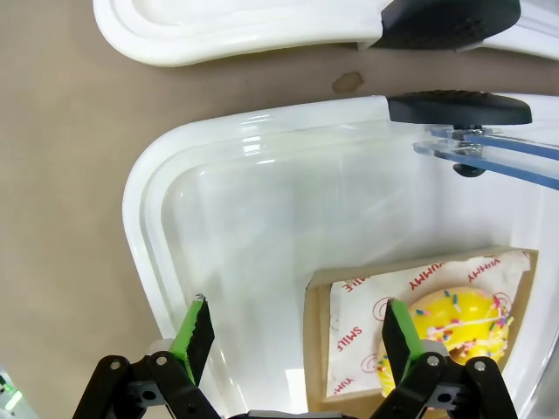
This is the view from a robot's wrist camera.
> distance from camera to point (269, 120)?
5.0 in
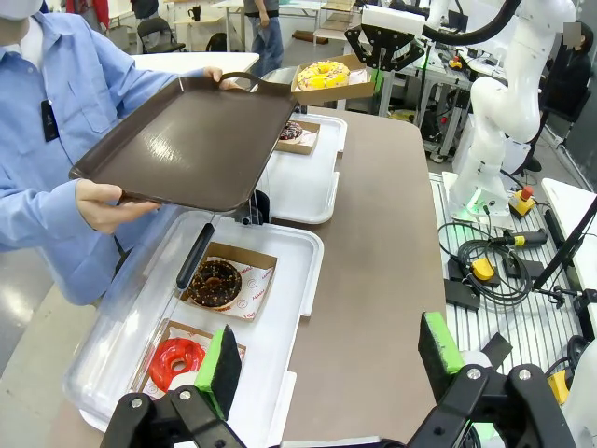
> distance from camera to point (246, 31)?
141.8 in
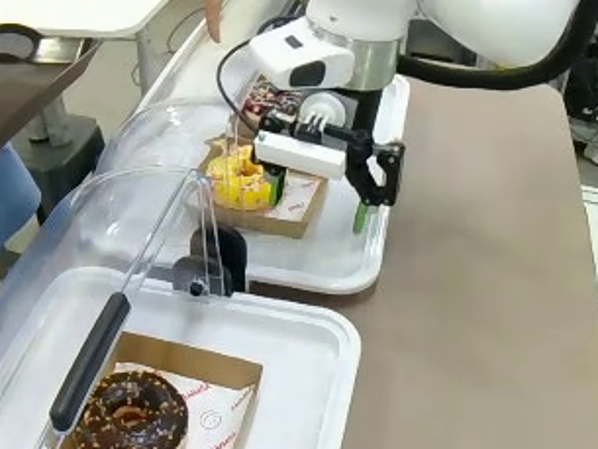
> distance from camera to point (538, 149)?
36.3 in
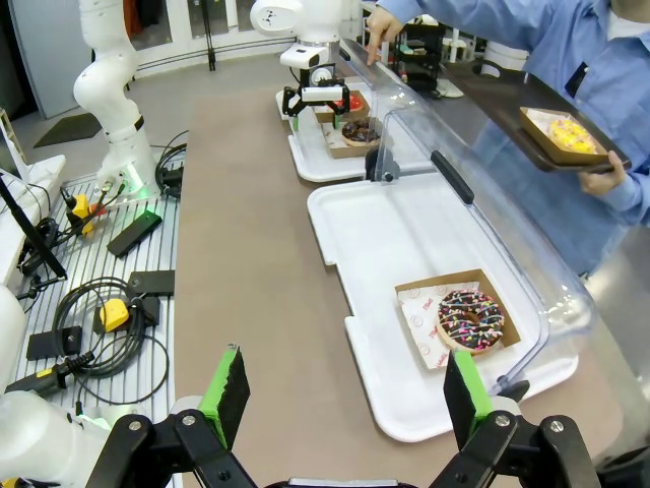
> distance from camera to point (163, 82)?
129.0 in
